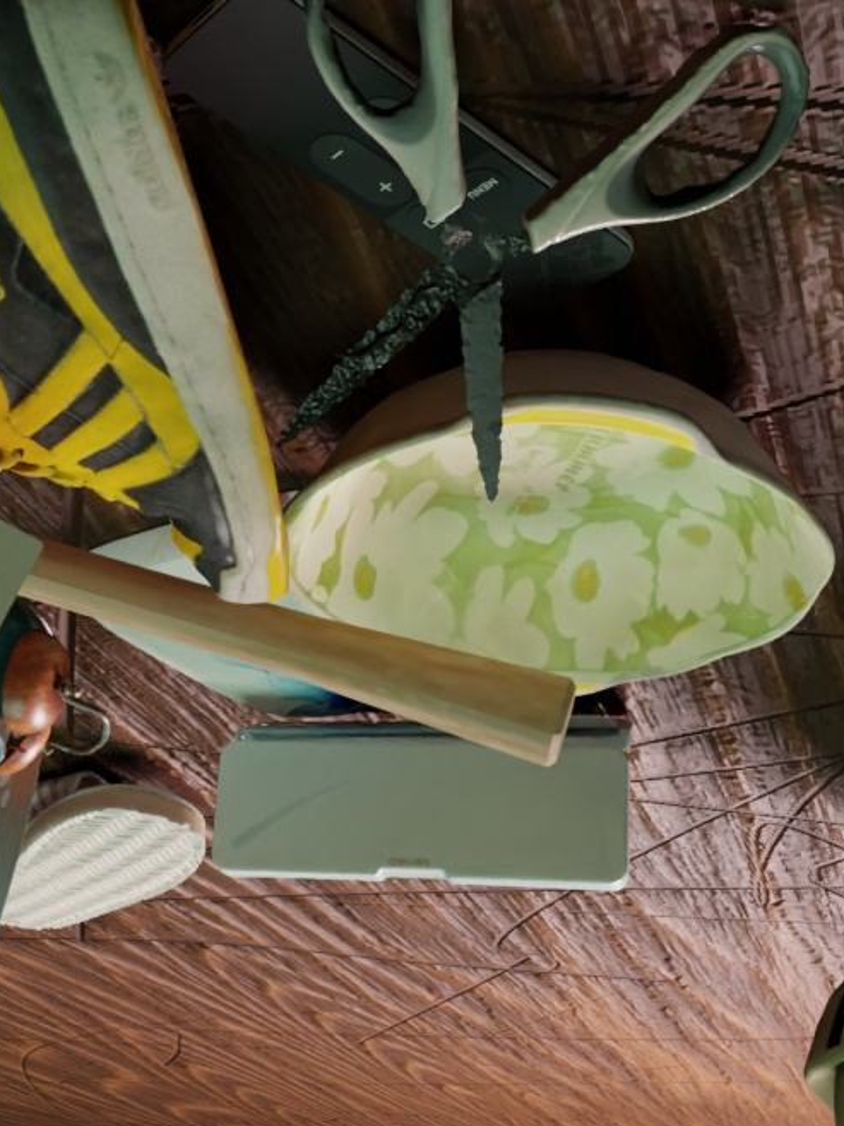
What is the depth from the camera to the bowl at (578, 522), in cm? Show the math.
Edges: (338, 442), (826, 585)
Real size across the line of sight ≈ 18.0 cm
Size in pixels = √((826 − 338)² + (585 − 442)²) = 509 px
Focal length ≈ 1570 px
Depth = focal length × real size ÷ size in pixels = 1570 × 18.0 ÷ 509 = 55.5 cm
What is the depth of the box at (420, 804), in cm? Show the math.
Edges: (217, 788), (630, 804)
Real size across the line of sight ≈ 20.2 cm
Size in pixels = √((630 − 217)² + (804 − 788)²) = 413 px
Depth = focal length × real size ÷ size in pixels = 1570 × 20.2 ÷ 413 = 76.8 cm
